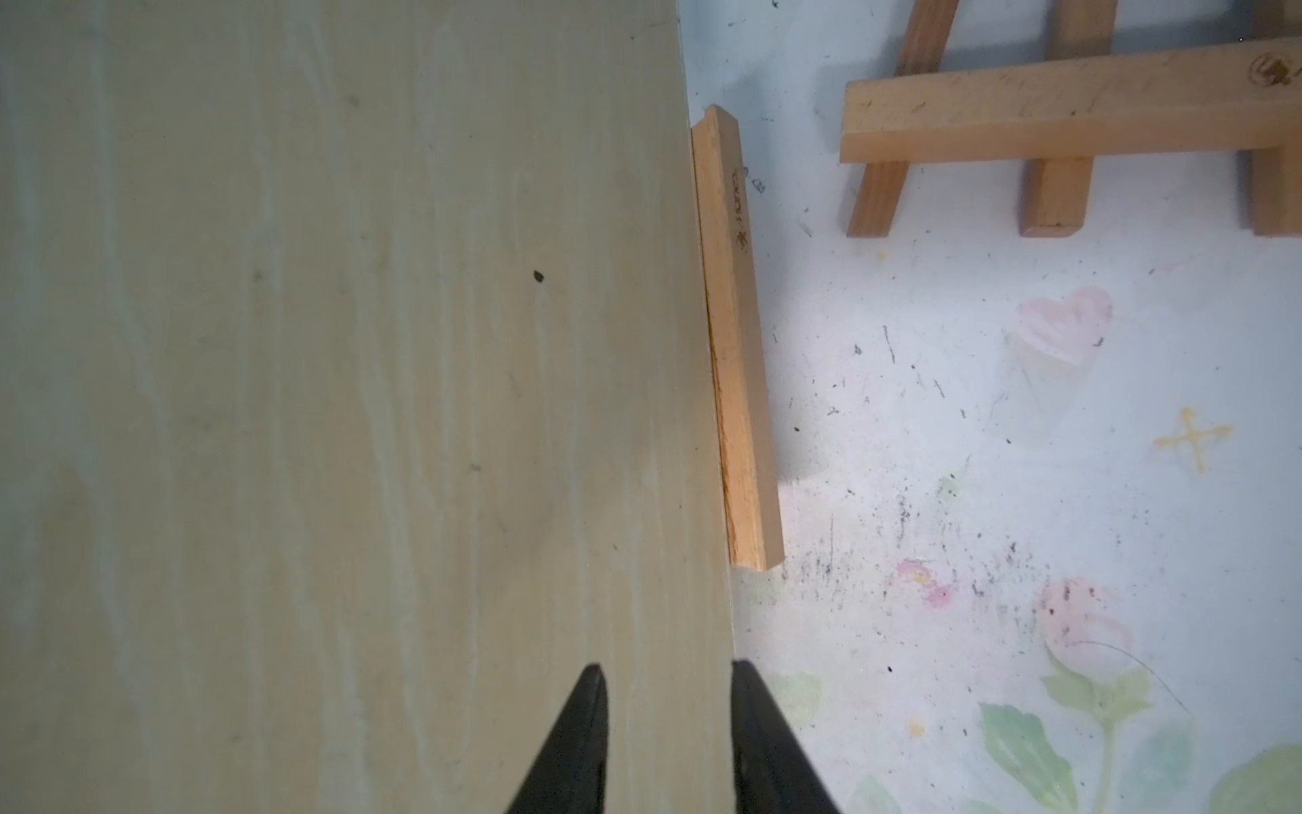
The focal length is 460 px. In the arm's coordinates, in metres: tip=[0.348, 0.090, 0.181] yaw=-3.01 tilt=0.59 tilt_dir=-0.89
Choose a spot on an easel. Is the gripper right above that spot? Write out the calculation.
Easel: at (1082, 106)
Going straight down, the gripper lands at: (744, 551)
Error right in the image ≈ 0.128 m
Error up in the image ≈ 0.167 m
Image right, in the arm's axes = (cos(yaw), sin(yaw)) = (cos(-3.01), sin(-3.01)) = (-0.991, -0.131)
Image up, in the arm's axes = (-sin(yaw), cos(yaw)) = (0.131, -0.991)
Move = error right × image right + error up × image up = 0.128 × (-0.991, -0.131) + 0.167 × (0.131, -0.991) = (-0.105, -0.182) m
Goal = tip + move = (0.348, 0.090) + (-0.105, -0.182) = (0.243, -0.092) m
Length of the move = √((-0.105)² + (-0.182)²) = 0.210 m
Lined up (within 0.02 m)? 0.210 ≥ 0.02, so no
